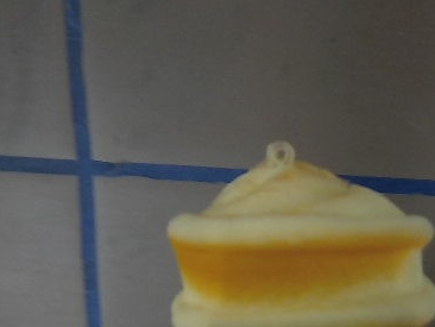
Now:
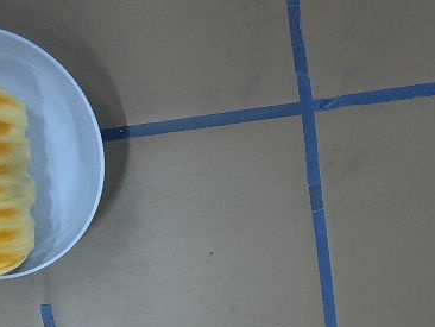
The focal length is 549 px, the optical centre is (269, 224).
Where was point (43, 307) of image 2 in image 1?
out of view
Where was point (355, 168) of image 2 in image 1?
[139, 251]
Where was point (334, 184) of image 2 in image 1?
[112, 265]
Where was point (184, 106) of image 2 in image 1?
out of view
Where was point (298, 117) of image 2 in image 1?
[74, 177]
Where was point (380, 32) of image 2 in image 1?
[182, 96]
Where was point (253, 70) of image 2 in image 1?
[20, 112]
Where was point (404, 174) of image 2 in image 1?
hidden
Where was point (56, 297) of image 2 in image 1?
out of view
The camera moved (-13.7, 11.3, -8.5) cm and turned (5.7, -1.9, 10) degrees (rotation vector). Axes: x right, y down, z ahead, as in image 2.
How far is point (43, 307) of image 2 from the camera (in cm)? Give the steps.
Same point in image 1: out of view, so can't triangulate
Estimated depth ≈ 48.4 cm
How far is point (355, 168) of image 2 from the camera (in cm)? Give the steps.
Same point in image 1: (139, 251)
Lens distortion: small
Without the rotation = (139, 251) rotated by (-5.7, 1.9, -10) degrees = (168, 326)
Shift in x = 168 − 355 = -187 px
Pixels from centre = 168 − 269 = -101 px
Depth = (focal length × move right − pixels from centre × move ahead) ÷ shift = (549 × (-13.7) − (-101) × (-8.5)) ÷ (-187) = (-7521.3 − 858.5) ÷ (-187) = -8379.8 ÷ (-187) = 44.8 cm
